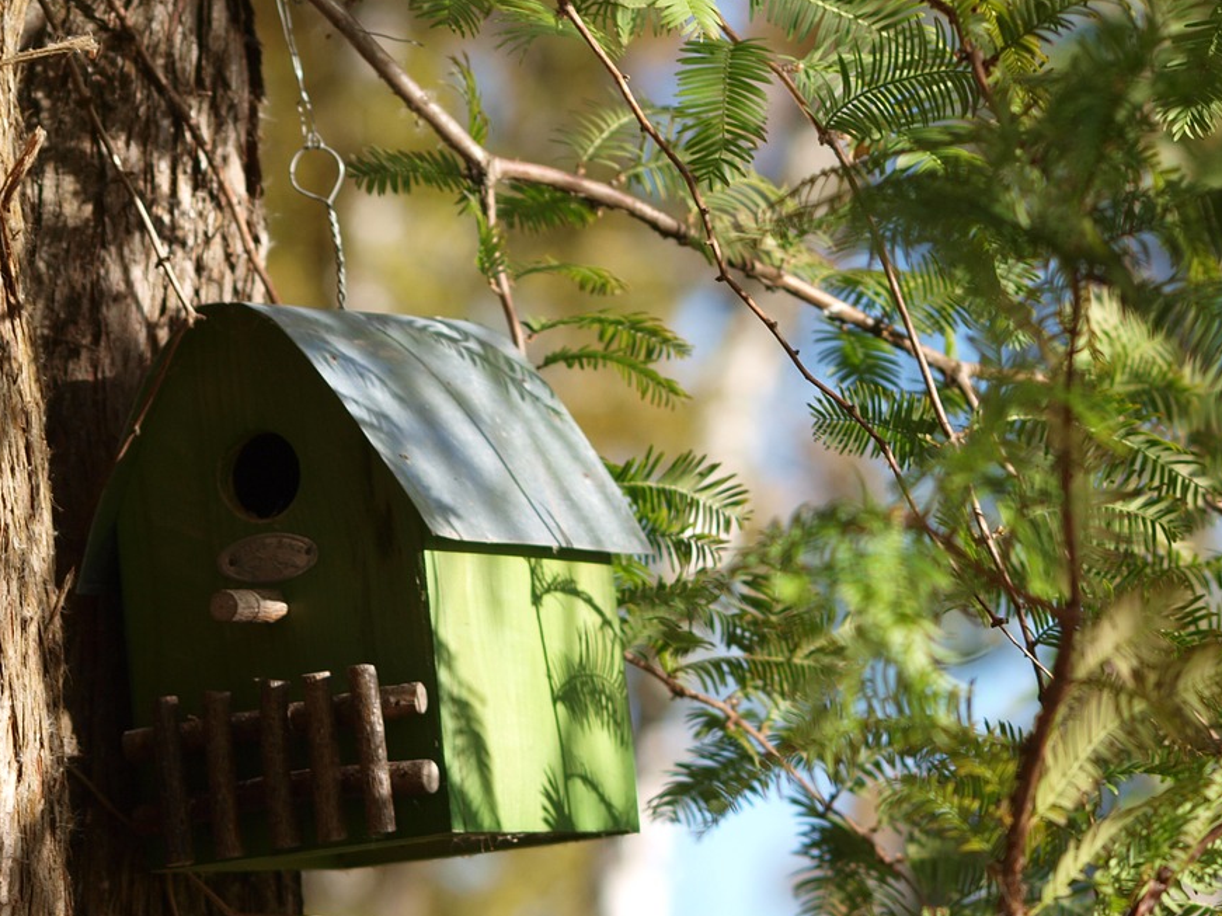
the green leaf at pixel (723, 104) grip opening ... 33 mm.
